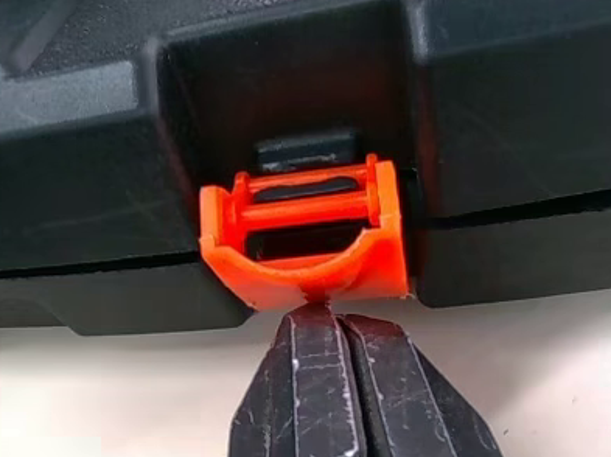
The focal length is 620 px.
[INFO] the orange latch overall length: 0.026 meters
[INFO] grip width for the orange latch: 0.018 meters
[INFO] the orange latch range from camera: 0.086 meters
